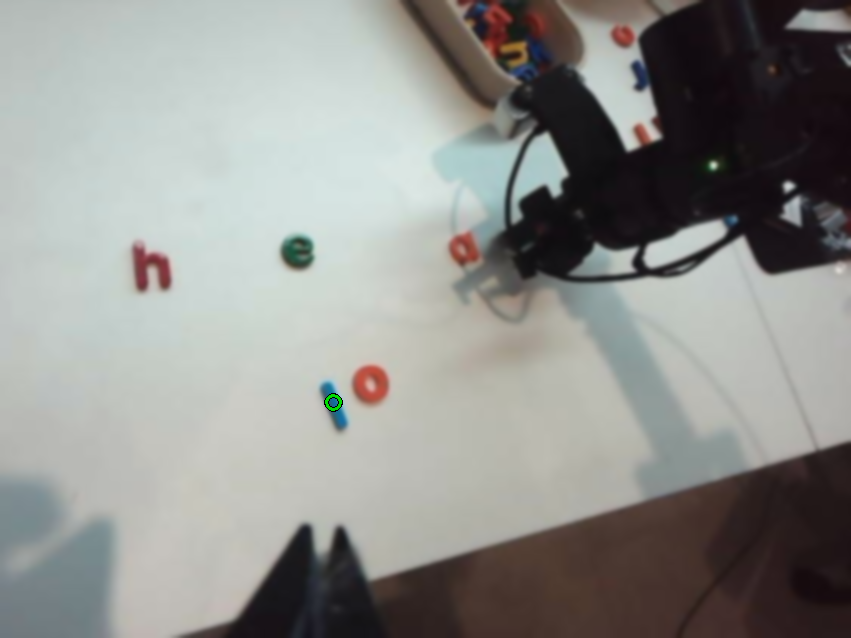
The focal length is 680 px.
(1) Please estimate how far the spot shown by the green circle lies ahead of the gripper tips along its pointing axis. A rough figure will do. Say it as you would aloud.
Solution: twenty-eight centimetres
